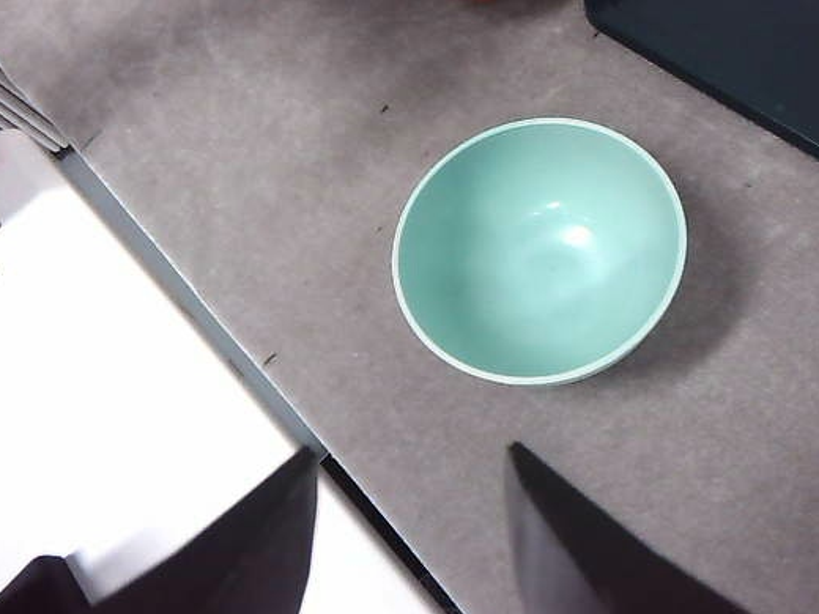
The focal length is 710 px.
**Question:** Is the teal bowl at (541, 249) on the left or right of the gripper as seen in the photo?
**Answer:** right

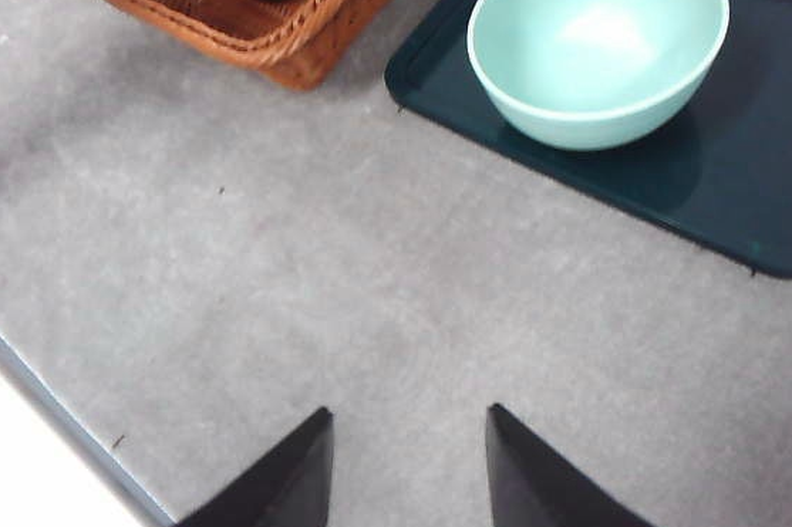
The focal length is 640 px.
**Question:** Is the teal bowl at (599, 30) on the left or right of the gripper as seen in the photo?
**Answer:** right

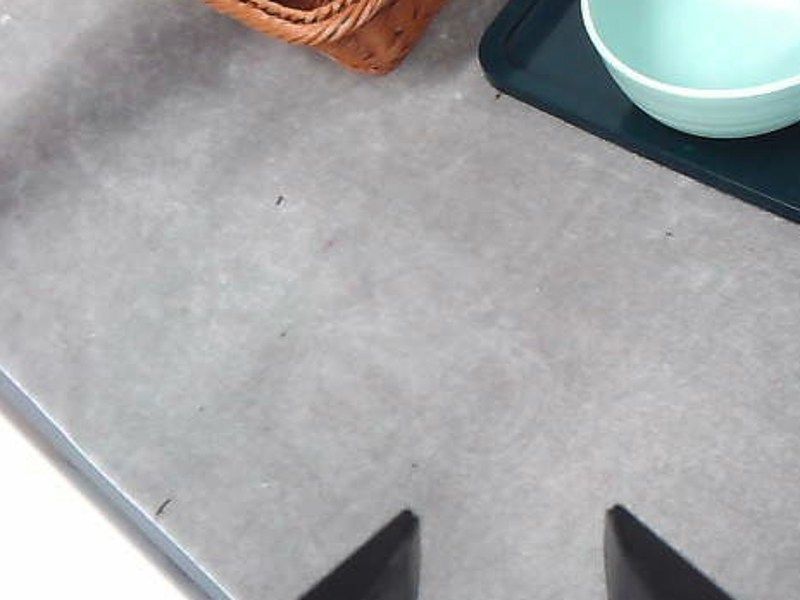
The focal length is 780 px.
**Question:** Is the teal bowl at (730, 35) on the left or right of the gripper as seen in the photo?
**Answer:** right

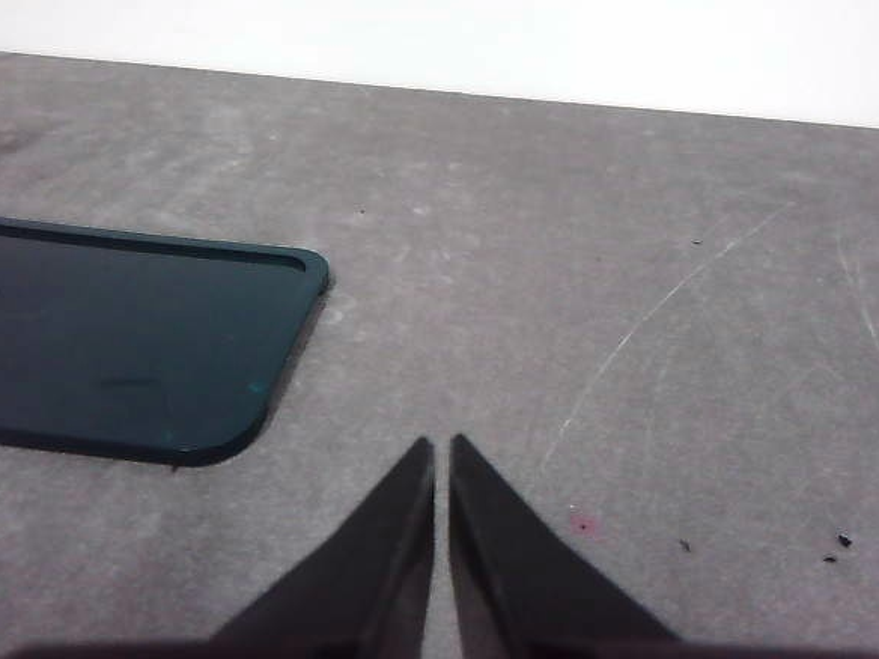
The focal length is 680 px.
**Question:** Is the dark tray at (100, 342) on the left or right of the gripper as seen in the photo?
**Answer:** left

